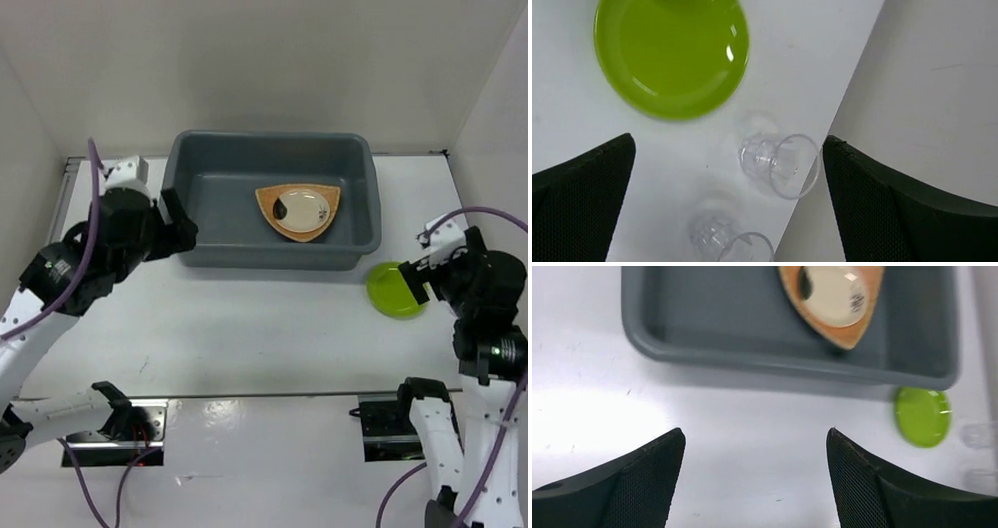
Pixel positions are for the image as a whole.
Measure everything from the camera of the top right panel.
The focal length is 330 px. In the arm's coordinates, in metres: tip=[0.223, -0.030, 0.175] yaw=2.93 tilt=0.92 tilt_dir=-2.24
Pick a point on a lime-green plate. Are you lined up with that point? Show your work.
Lime-green plate: at (671, 36)
Spot straight below the gripper: (643, 108)
Offset right in the picture ≈ 0.027 m
Offset up in the picture ≈ 0.065 m
Picture right, in the arm's axes = (cos(yaw), sin(yaw)) = (cos(2.93), sin(2.93)) = (-0.978, 0.210)
Picture up, in the arm's axes = (-sin(yaw), cos(yaw)) = (-0.210, -0.978)
Move = offset right × picture right + offset up × picture up = 0.027 × (-0.978, 0.210) + 0.065 × (-0.210, -0.978) = (-0.040, -0.058) m
Target = tip + move = (0.223, -0.030) + (-0.040, -0.058) = (0.183, -0.088) m
Length of the move = √((-0.040)² + (-0.058)²) = 0.070 m
Lined up (within 0.02 m)? 0.070 ≥ 0.02, so no
